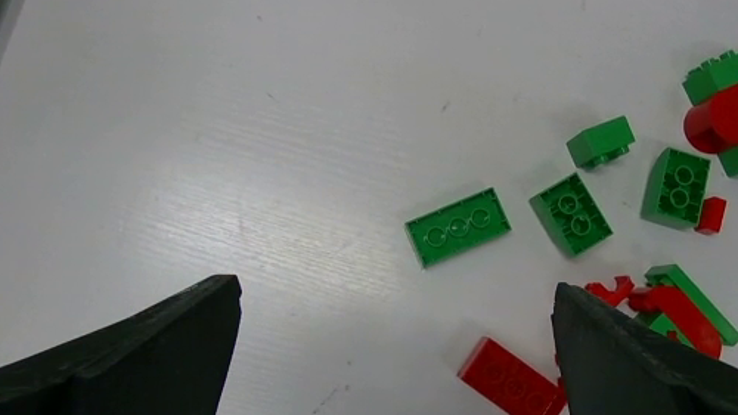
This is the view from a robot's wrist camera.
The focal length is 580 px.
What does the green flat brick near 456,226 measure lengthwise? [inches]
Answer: 2.5 in
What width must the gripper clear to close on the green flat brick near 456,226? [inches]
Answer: 1.2 in
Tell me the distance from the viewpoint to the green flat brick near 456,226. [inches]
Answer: 15.0 in
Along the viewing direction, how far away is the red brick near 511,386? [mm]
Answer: 361 mm
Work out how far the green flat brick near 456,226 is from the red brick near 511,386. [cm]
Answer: 10.7 cm
